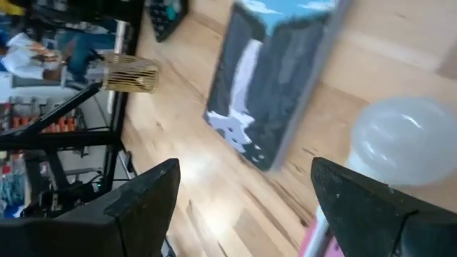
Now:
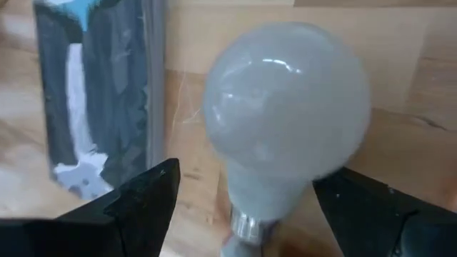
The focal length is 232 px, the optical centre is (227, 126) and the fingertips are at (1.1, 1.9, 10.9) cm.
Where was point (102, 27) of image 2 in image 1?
[283, 39]
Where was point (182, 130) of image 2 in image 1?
[313, 121]
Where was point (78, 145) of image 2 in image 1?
[232, 105]
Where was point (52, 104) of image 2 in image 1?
[222, 72]
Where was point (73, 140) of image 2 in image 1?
[229, 100]
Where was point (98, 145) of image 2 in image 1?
[249, 110]
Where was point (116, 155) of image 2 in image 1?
[261, 122]
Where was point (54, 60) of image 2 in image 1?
[235, 45]
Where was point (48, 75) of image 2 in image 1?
[226, 53]
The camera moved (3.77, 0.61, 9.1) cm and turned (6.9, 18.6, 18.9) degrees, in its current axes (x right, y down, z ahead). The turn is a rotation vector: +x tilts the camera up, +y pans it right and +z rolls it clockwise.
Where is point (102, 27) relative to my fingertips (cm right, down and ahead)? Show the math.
Match in image 1: (283, 39)
Lens distortion: small
Without the rotation = (283, 39) rotated by (-6.9, -18.6, -18.9) degrees = (182, 69)
Disparity in x = 182 − 102 = 80 px
Pixels from centre = 182 − 227 = -45 px
Depth = (focal length × move right − pixels from centre × move ahead) ÷ disparity = (232 × 3.77 − (-45) × 9.1) ÷ 80 = (874.64 − (-409.5)) ÷ 80 = 1284.14 ÷ 80 = 16.1 cm
Right of the camera = (x − centre x) × depth ÷ focal length = (102 − 227) × 16.1 ÷ 232 = -8.7 cm
Down from the camera = (y − centre y) × depth ÷ focal length = (27 − 126) × 16.1 ÷ 232 = -6.9 cm
From the fingertips = (right, down, depth) − fingertips = (-8.7, -6.9, 16.1) − (1.1, 1.9, 10.9) = (-9.8, -8.8, 5.2) cm
Would the fingertips close on that exact spot? no
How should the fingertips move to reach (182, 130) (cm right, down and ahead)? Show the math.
Match in image 1: (313, 121)
Lens distortion: small
Without the rotation = (313, 121) rotated by (-6.9, -18.6, -18.9) degrees = (234, 134)
Disparity in x = 234 − 182 = 52 px
Pixels from centre = 234 − 227 = 7 px
Depth = (focal length × move right − pixels from centre × move ahead) ÷ disparity = (232 × 3.77 − 7 × 9.1) ÷ 52 = (874.64 − 63.7) ÷ 52 = 810.94 ÷ 52 = 15.6 cm
Right of the camera = (x − centre x) × depth ÷ focal length = (182 − 227) × 15.6 ÷ 232 = -3.0 cm
Down from the camera = (y − centre y) × depth ÷ focal length = (130 − 126) × 15.6 ÷ 232 = 0.3 cm
From the fingertips = (right, down, depth) − fingertips = (-3.0, 0.3, 15.6) − (1.1, 1.9, 10.9) = (-4.1, -1.6, 4.7) cm
Would the fingertips close on that exact spot? no
